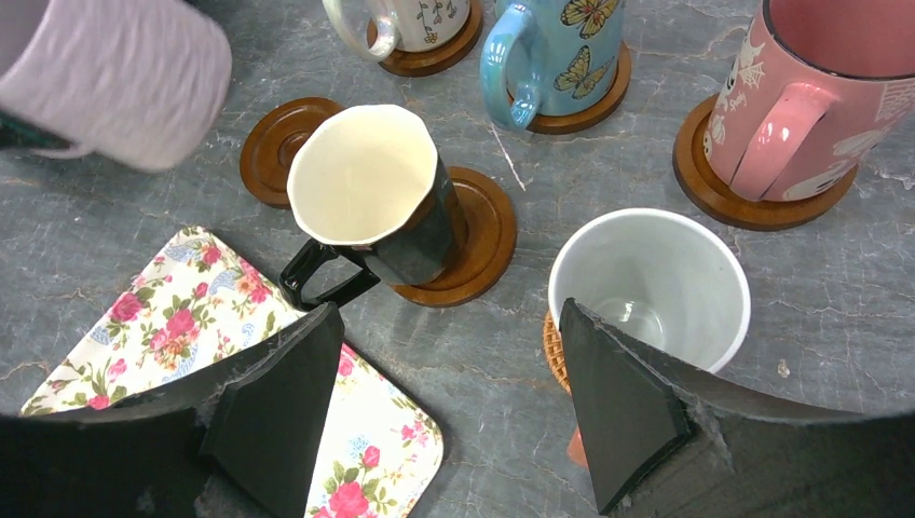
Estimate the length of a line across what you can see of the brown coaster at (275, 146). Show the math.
Physical span: about 10.3 cm
Edges: (254, 196), (308, 97)
Apparent span = sqrt((308 - 254)^2 + (196 - 97)^2) = 113 px
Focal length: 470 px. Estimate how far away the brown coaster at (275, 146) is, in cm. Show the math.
Distance from the camera = focal length * physical span / apparent span = 470 * 10.3 / 113 = 42.8 cm
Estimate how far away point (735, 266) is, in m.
0.195
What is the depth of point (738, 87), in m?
0.251
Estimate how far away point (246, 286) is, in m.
0.376
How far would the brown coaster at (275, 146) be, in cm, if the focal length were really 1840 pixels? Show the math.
Distance from the camera = focal length * physical span / apparent span = 1840 * 10.3 / 113 = 167.7 cm
